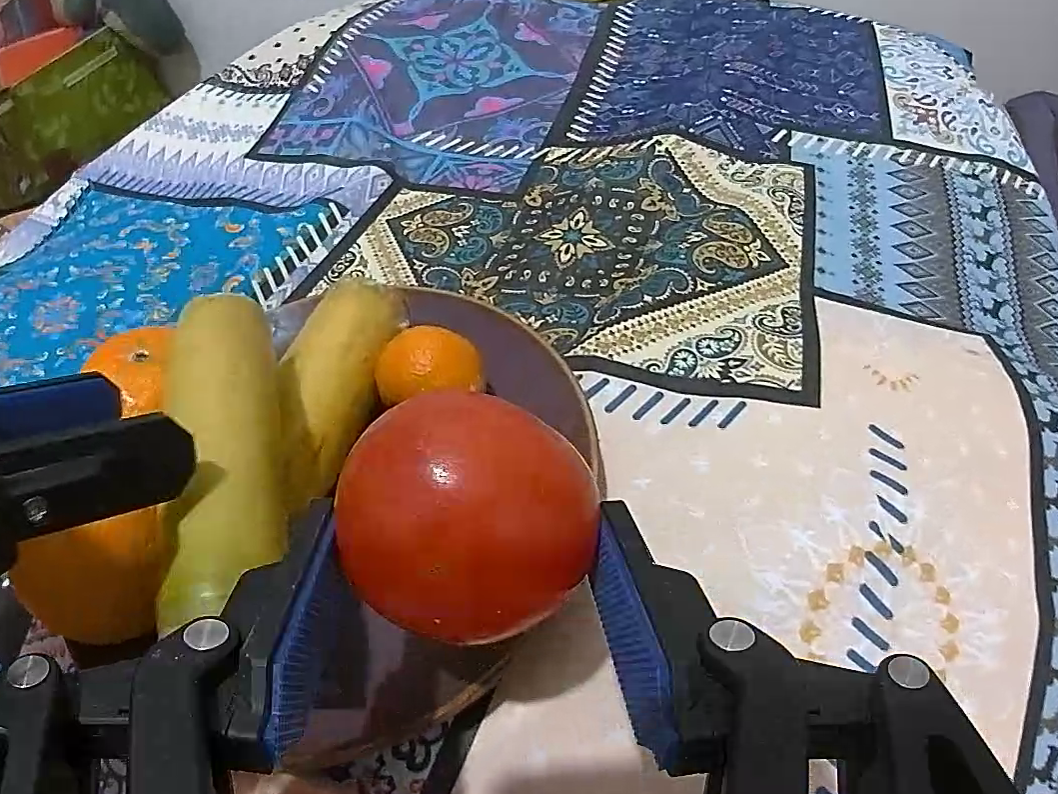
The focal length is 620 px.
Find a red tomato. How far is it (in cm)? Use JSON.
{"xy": [467, 510], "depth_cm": 9.4}
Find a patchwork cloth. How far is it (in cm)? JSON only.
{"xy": [777, 230], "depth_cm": 26.5}
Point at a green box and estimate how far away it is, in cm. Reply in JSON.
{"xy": [44, 127], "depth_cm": 107.8}
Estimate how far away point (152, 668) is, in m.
0.065
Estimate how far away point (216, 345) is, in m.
0.161
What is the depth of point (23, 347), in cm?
27.8
